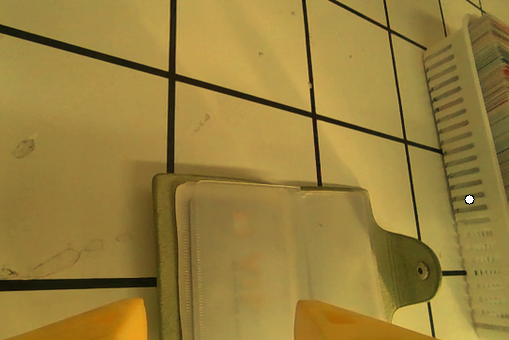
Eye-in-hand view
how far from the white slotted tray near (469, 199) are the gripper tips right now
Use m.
0.274
